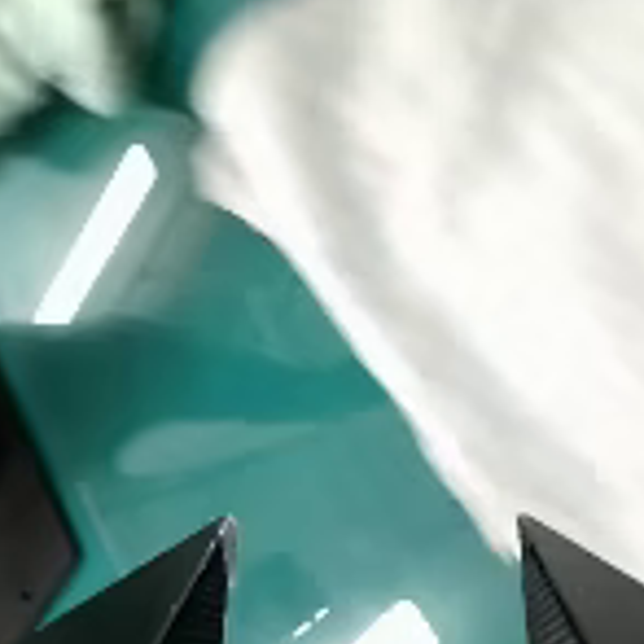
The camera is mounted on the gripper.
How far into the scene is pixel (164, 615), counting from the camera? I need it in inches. Approx. 4.9in.
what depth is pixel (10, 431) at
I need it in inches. Approx. 20.2in.
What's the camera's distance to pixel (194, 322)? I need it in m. Approx. 0.416m.
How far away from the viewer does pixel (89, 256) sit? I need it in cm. Approx. 46.9cm.
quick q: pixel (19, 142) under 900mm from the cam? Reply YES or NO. YES.
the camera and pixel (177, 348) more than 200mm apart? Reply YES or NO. YES.
